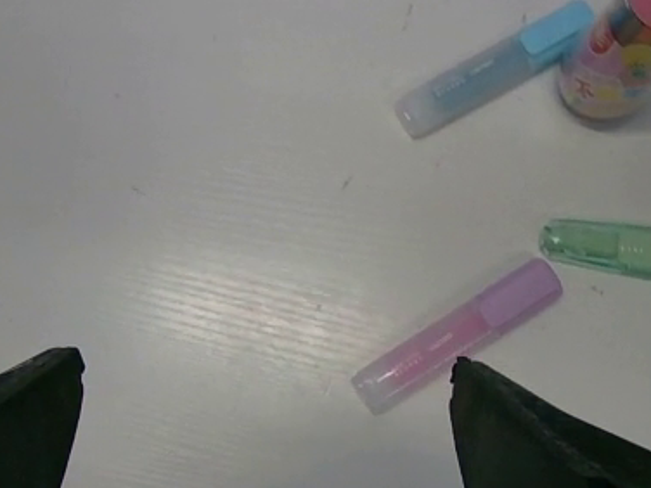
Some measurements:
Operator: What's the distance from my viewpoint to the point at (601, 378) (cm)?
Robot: 35.1 centimetres
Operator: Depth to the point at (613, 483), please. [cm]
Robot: 7.8 centimetres
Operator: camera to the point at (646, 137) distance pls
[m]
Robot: 0.378 metres
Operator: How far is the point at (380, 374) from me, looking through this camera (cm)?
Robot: 34.6 centimetres
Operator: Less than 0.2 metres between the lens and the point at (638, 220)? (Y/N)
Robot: N
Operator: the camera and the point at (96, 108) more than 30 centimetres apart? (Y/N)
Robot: Y
